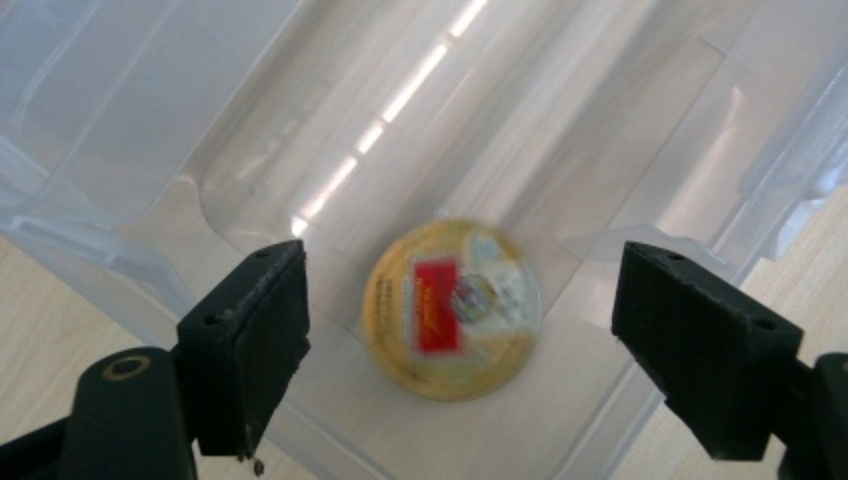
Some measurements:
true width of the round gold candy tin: 8 cm
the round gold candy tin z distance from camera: 19 cm
